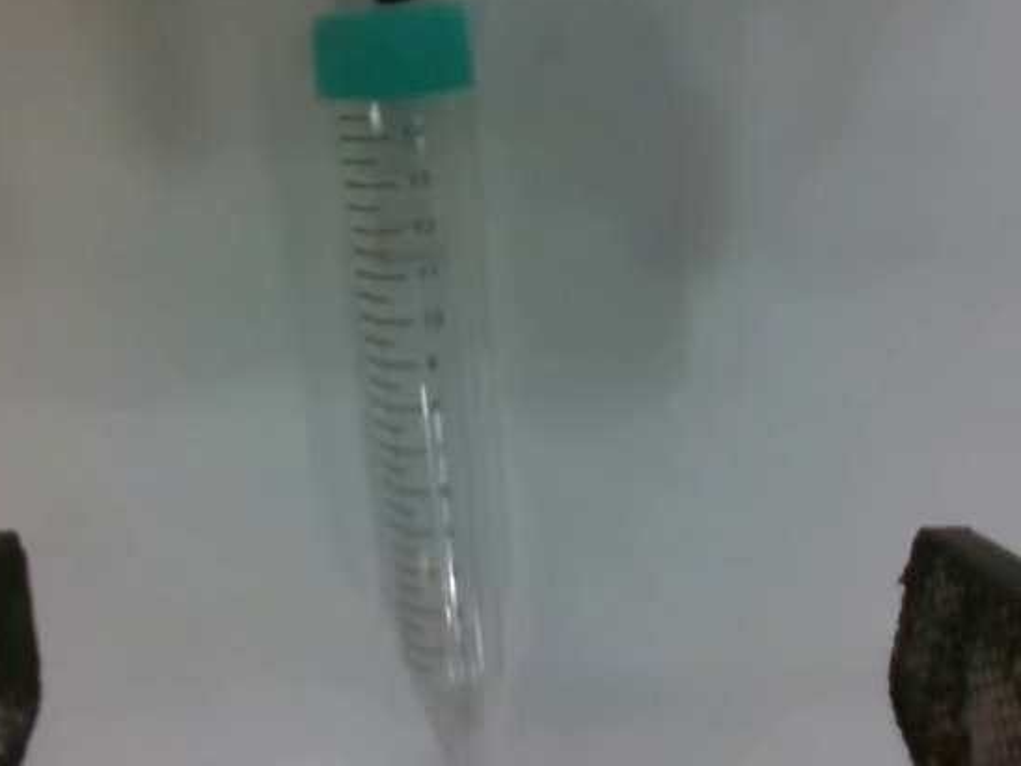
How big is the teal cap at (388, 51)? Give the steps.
True span ≈ 2.1 cm
Edges: (313, 58), (471, 45)
Span in the image = √((471 - 313)² + (58 - 45)²) = 159 px
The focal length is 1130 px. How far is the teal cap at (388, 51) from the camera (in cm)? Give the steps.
Distance = focal length · true span / span in the image = 1130 · 2.1 / 159 = 14.9 cm
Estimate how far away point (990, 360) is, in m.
0.173
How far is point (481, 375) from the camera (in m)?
0.175
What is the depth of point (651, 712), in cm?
18.8
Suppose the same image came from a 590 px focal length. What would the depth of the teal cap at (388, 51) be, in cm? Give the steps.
Distance = focal length · true span / span in the image = 590 · 2.1 / 159 = 7.8 cm
